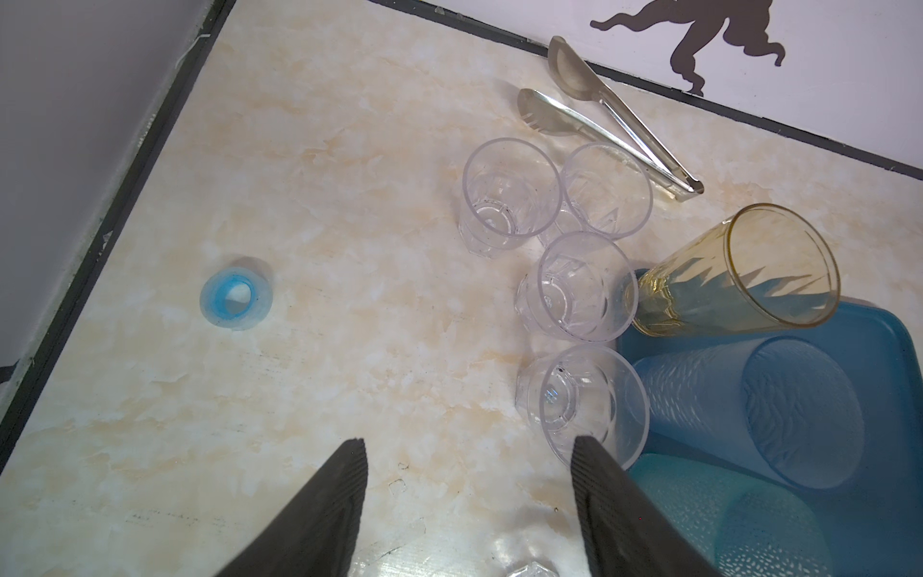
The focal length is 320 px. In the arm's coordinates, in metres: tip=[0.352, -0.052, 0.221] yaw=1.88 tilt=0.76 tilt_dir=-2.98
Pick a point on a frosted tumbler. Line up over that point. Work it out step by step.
Frosted tumbler: at (709, 397)
Spot straight below the gripper: (430, 404)
Gap right in the picture ~ 0.176 m
Gap up in the picture ~ 0.010 m
Picture right, in the arm's axes = (cos(yaw), sin(yaw)) = (cos(1.88), sin(1.88)) = (-0.304, 0.953)
Picture up, in the arm's axes = (-sin(yaw), cos(yaw)) = (-0.953, -0.304)
Move = gap right * picture right + gap up * picture up = 0.176 * (-0.304, 0.953) + 0.010 * (-0.953, -0.304) = (-0.063, 0.165) m
Goal = tip + move = (0.352, -0.052) + (-0.063, 0.165) = (0.289, 0.113) m
Distance to move = sqrt((-0.063)**2 + 0.165**2) = 0.177 m
Lined up before moving (within 0.02 m)? 0.177 >= 0.02, so no
